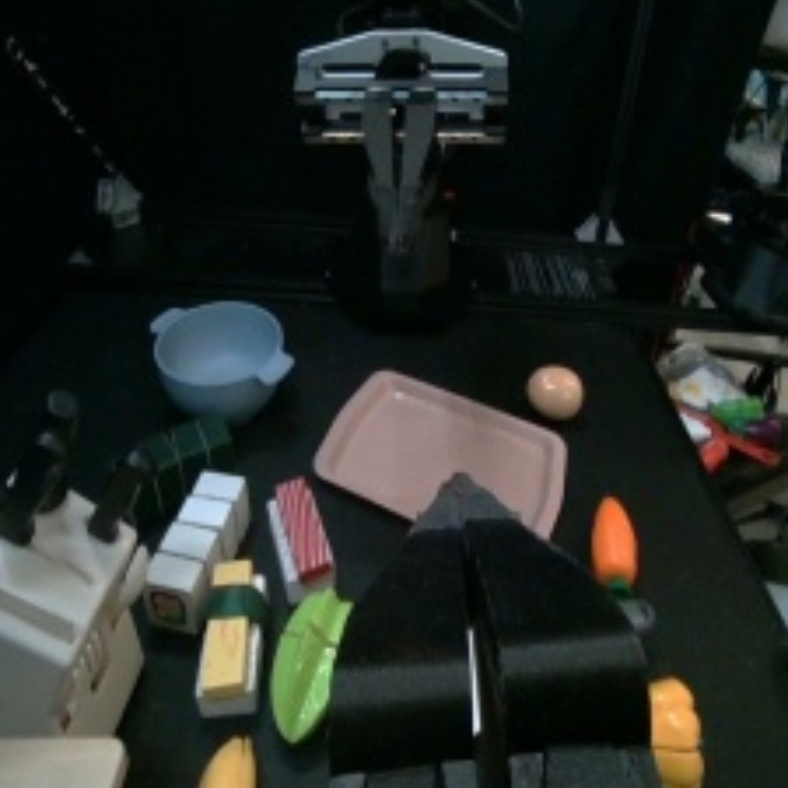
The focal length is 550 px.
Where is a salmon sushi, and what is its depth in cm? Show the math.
Position in the image: (299, 534)
Edge pixels: (273, 546), (324, 533)
Apparent span = sqrt((324 - 273)^2 + (546 - 533)^2) = 53 px
Real span ≈ 3.8 cm
Distance from the camera = focal length * real span / apparent span = 550 * 3.8 / 53 = 39.4 cm
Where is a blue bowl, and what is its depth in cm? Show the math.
Position in the image: (215, 351)
Edge pixels: (217, 302), (230, 420)
Apparent span = sqrt((230 - 217)^2 + (420 - 302)^2) = 119 px
Real span ≈ 11.0 cm
Distance from the camera = focal length * real span / apparent span = 550 * 11.0 / 119 = 50.8 cm
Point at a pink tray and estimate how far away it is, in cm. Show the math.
Position in the image: (436, 446)
Edge pixels: (335, 422), (559, 503)
Apparent span = sqrt((559 - 335)^2 + (503 - 422)^2) = 238 px
Real span ≈ 20.8 cm
Distance from the camera = focal length * real span / apparent span = 550 * 20.8 / 238 = 48.1 cm
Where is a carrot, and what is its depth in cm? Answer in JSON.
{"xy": [611, 541], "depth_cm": 42.3}
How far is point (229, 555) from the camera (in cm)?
39.9
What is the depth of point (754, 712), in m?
0.375
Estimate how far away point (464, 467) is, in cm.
49.9
